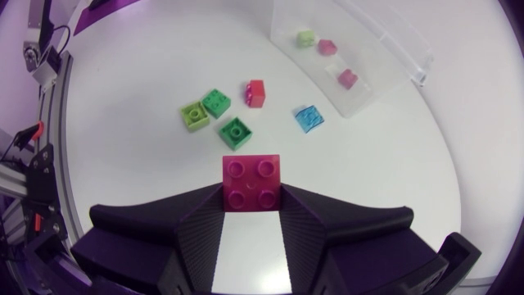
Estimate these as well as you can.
How wide is the magenta brick from the gripper's point of view? Use cm. No need to be exact.
3 centimetres.
